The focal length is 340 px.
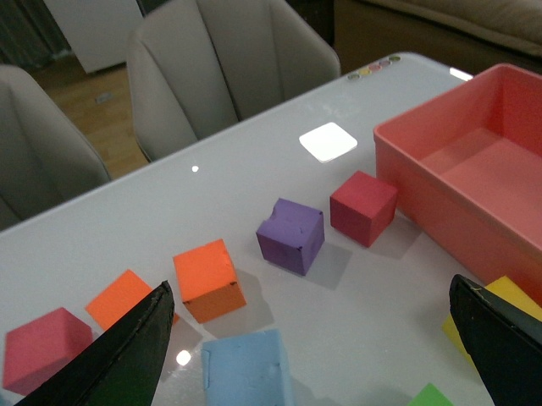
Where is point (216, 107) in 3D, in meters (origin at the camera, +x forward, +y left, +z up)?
(0.778, 0.125, 0.231)

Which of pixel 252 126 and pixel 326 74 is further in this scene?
pixel 326 74

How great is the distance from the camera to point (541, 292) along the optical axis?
300 mm

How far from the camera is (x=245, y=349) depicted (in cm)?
24.6

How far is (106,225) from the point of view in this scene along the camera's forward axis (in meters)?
0.510

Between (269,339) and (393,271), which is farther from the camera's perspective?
(393,271)

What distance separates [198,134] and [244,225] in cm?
37.9

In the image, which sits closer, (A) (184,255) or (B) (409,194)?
(A) (184,255)

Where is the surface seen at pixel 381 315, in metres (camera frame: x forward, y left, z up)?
(0.363, -0.120, -0.116)

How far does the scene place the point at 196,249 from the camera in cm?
37.3

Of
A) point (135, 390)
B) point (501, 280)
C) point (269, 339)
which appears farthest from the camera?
point (501, 280)

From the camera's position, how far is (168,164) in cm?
58.3

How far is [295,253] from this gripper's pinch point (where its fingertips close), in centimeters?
26.9

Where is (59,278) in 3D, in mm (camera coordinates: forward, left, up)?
(456, 287, -96)

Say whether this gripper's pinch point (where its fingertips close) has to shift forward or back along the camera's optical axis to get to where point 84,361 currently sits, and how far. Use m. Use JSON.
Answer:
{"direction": "back", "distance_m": 0.032}

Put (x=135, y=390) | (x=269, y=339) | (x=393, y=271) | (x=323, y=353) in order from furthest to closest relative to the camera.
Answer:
(x=393, y=271)
(x=323, y=353)
(x=269, y=339)
(x=135, y=390)

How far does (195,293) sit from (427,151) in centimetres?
38.5

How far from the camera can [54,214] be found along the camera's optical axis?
0.542 metres

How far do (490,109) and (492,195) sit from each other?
15.3 cm

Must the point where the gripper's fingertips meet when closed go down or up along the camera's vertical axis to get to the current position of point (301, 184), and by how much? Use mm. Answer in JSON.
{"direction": "up", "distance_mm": 56}

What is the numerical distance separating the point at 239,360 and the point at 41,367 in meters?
0.203

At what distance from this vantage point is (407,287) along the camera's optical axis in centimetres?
38.0

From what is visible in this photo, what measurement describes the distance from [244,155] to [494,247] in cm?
38.4

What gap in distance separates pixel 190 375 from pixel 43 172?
1.786 ft

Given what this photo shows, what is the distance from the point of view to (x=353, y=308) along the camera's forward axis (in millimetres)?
372

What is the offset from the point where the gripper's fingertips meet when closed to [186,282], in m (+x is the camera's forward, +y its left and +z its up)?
(0.246, 0.095, -0.055)

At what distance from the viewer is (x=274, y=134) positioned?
1.972ft
